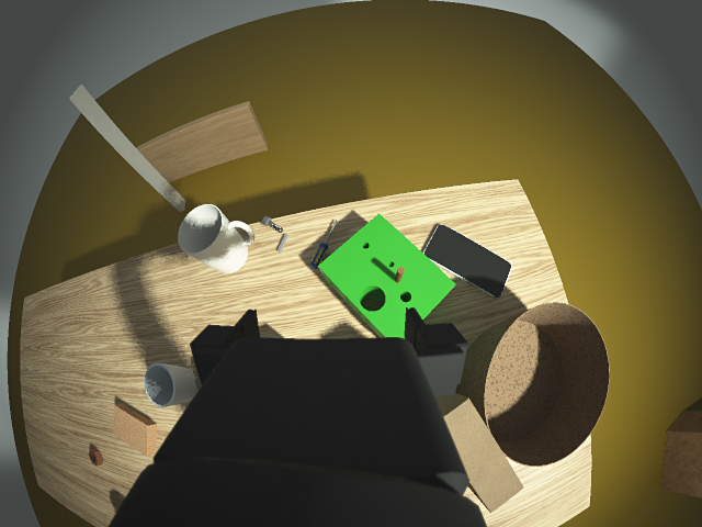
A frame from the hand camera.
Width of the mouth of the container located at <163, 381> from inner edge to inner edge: 0.067 metres
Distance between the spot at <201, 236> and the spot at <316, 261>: 0.220 metres
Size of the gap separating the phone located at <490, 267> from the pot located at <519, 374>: 0.041 metres
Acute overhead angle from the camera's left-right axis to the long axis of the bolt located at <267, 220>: 35°
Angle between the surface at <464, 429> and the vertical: 90°
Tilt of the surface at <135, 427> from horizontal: 0°
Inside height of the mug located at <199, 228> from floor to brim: 0.110 metres
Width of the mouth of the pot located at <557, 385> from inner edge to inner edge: 0.222 metres
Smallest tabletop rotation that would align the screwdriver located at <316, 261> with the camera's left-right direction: 67°
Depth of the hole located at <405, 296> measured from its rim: 0.028 metres
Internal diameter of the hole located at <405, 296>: 0.016 metres
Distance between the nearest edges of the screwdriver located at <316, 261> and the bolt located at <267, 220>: 0.077 metres
